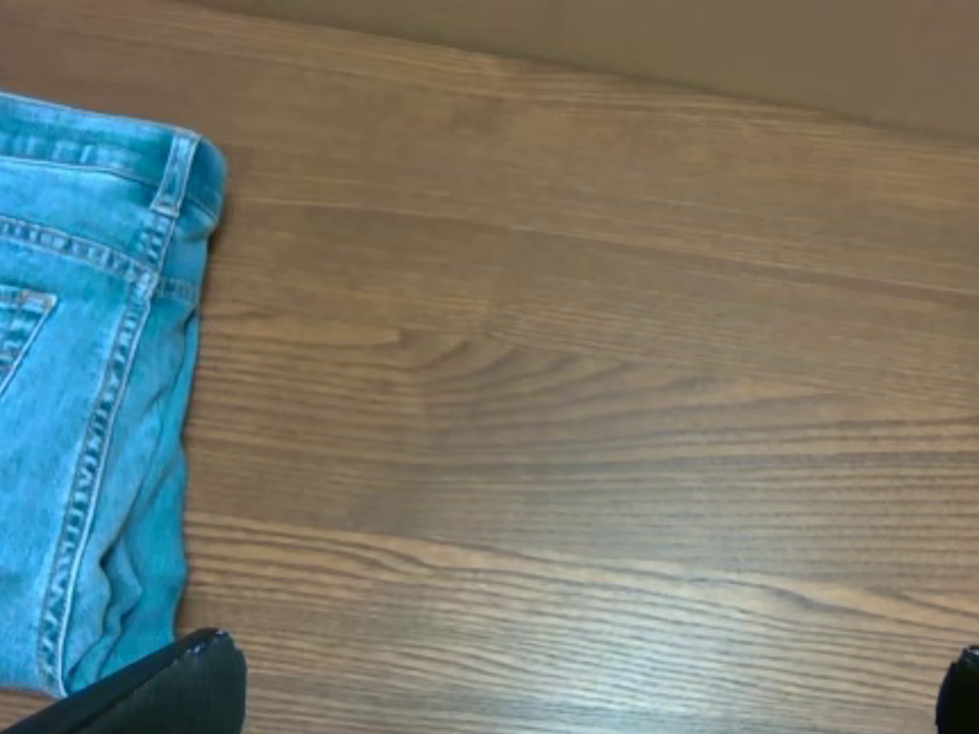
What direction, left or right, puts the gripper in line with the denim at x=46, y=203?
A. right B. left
B

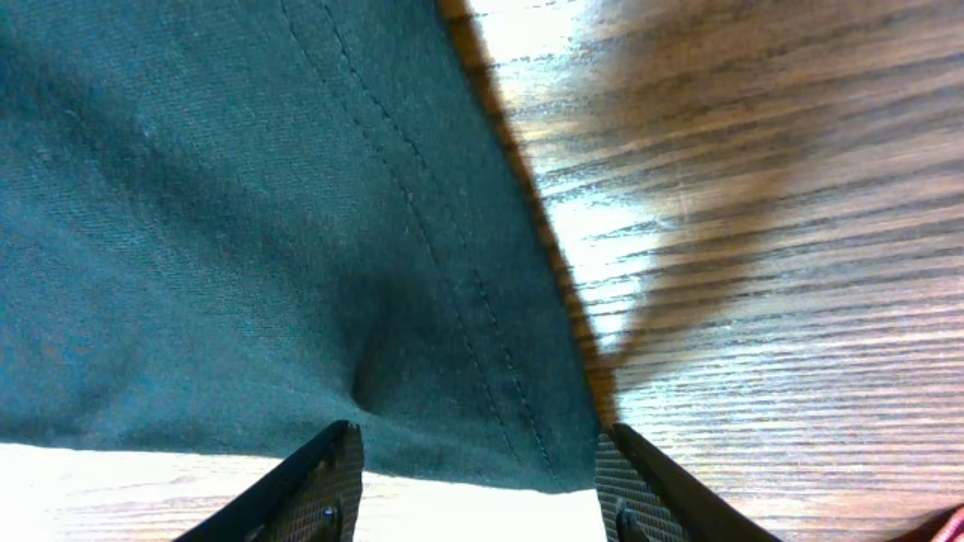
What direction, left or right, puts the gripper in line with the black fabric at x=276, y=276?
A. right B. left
B

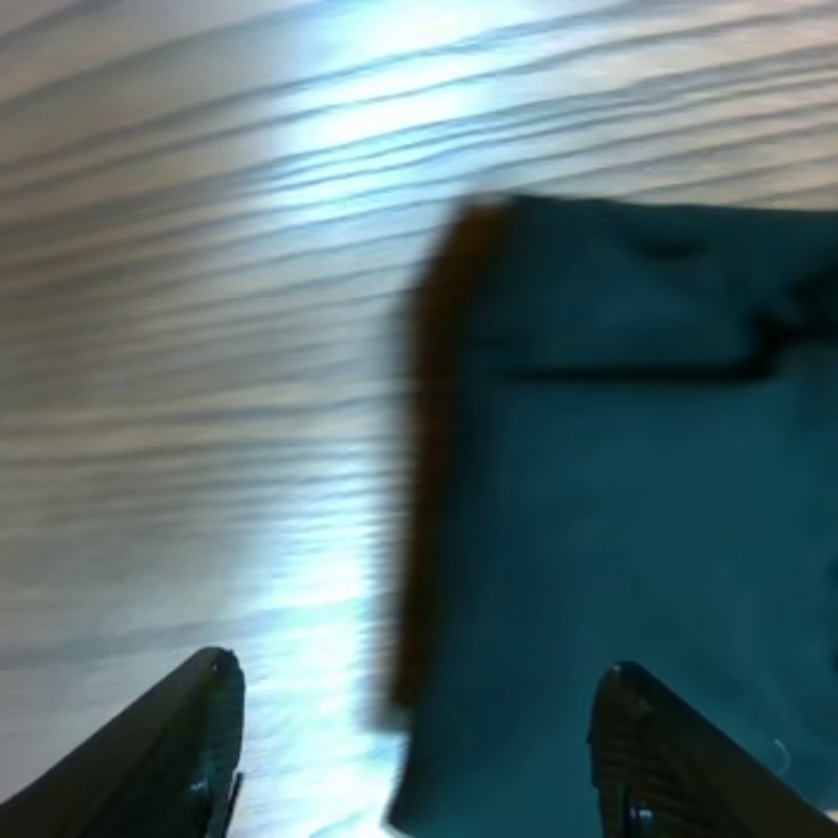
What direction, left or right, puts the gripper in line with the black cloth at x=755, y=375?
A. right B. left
A

